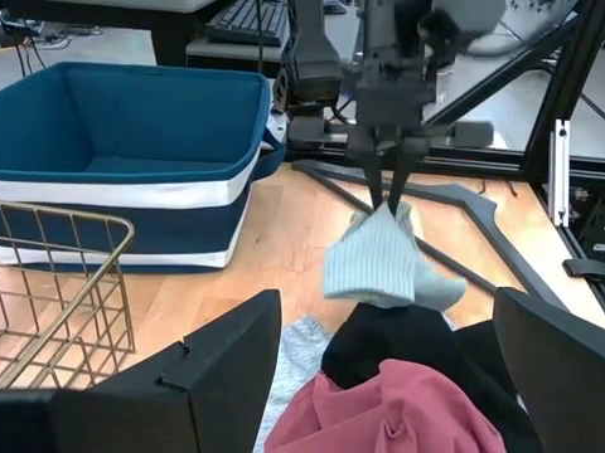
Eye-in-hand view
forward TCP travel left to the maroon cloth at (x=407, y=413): 3.1 in
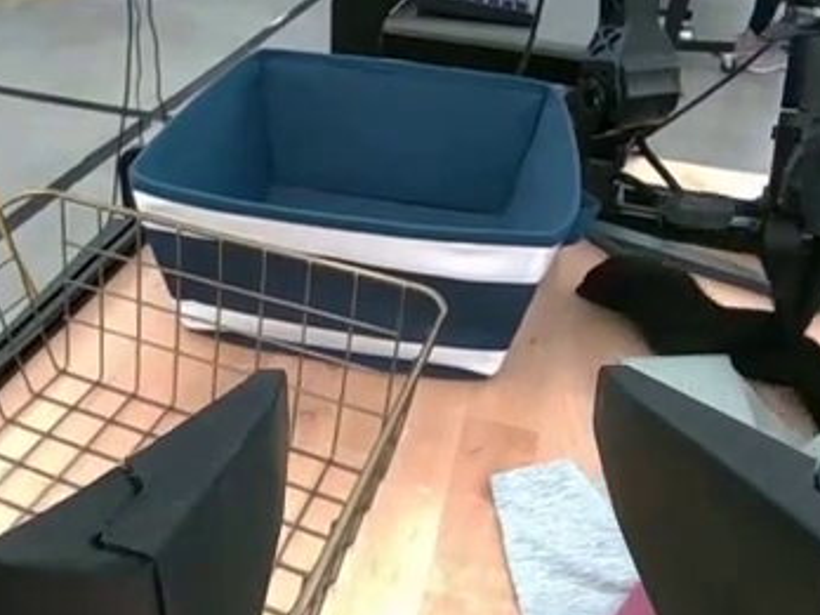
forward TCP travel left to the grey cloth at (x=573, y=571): 9.0 in
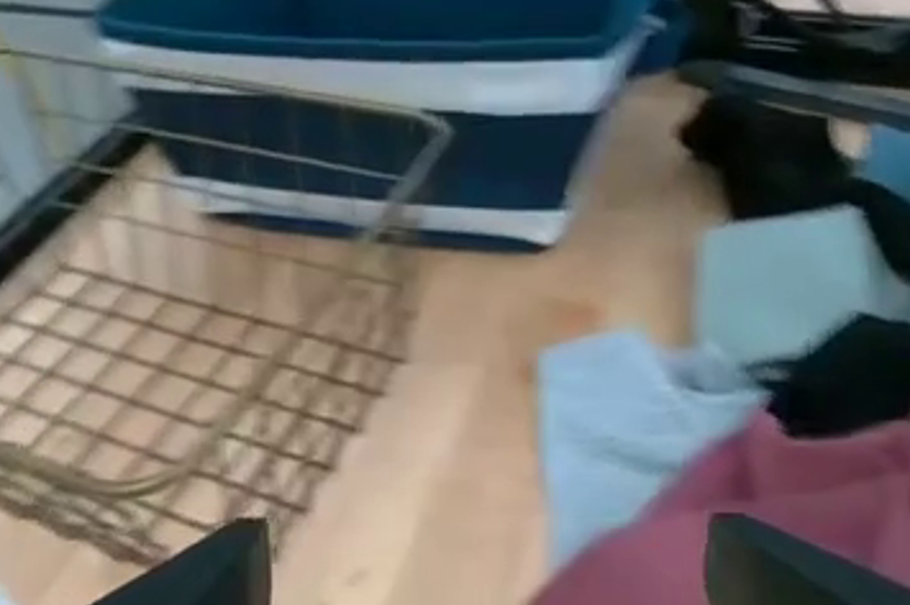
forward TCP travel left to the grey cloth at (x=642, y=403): 10.2 in
